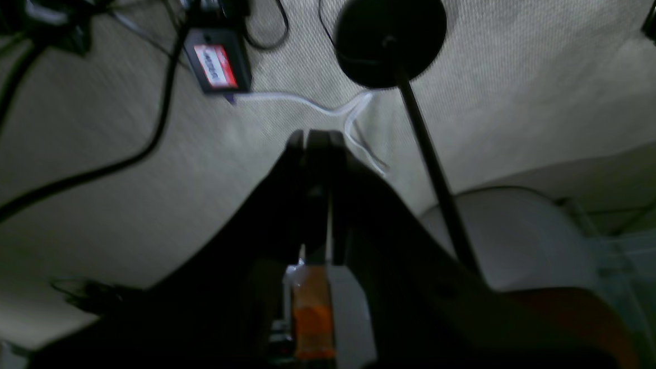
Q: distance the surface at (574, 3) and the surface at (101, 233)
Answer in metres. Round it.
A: 1.52 m
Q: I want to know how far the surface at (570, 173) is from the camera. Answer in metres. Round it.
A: 1.03 m
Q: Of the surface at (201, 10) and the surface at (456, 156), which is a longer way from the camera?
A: the surface at (456, 156)
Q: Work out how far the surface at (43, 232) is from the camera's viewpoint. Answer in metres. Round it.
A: 1.09 m
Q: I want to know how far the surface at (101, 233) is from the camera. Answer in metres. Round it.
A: 1.12 m
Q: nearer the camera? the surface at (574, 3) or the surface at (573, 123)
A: the surface at (574, 3)
